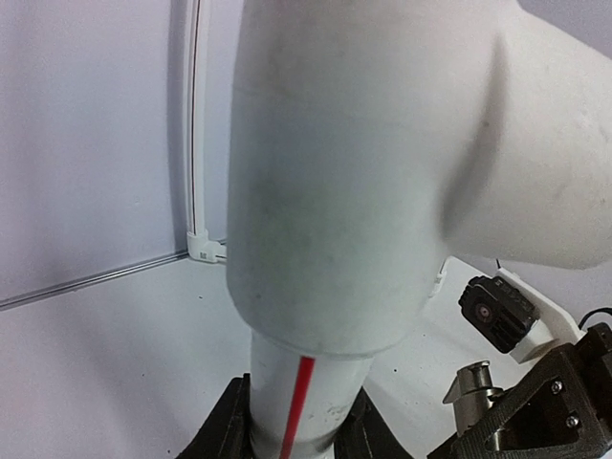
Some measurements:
* **distance from camera to point (142, 181):** 452 millimetres.
* **point (461, 88) depth estimate:** 39 millimetres.
* **which farther point (148, 324) vs the upright pipe at (306, 392):** Point (148, 324).
